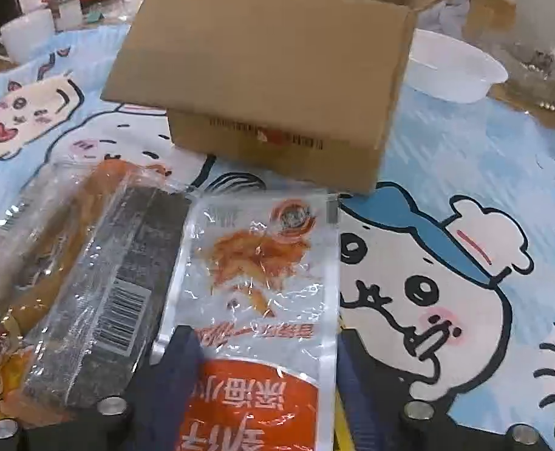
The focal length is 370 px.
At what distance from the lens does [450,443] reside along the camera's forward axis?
0.061 m

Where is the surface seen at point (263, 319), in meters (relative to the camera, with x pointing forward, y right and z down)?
(0.124, -0.005, 0.032)

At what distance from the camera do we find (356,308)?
0.546ft

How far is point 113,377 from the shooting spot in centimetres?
11.3

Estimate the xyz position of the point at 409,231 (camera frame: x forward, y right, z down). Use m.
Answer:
(0.202, 0.074, 0.003)

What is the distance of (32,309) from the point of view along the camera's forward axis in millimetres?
141

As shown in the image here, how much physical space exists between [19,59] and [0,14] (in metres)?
0.169

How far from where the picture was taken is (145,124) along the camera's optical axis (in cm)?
27.1

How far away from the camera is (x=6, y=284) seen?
0.151m

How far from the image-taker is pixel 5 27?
36.5cm

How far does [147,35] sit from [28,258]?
128mm

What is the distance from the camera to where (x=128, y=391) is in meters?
0.079

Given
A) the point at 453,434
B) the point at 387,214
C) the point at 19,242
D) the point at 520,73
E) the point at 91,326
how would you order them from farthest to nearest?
the point at 520,73
the point at 387,214
the point at 19,242
the point at 91,326
the point at 453,434

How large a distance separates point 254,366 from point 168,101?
0.366 feet

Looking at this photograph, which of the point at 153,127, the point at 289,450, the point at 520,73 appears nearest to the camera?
the point at 289,450

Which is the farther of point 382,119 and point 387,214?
point 387,214

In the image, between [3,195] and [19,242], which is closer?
[19,242]

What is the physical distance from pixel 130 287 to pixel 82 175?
10.3 centimetres

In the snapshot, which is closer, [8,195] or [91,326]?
[91,326]

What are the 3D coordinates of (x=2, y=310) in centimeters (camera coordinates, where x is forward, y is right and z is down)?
(14.4, -13.5, 4.0)

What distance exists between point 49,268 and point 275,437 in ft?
0.450

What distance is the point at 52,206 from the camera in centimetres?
18.5

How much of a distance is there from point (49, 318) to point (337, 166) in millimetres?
165
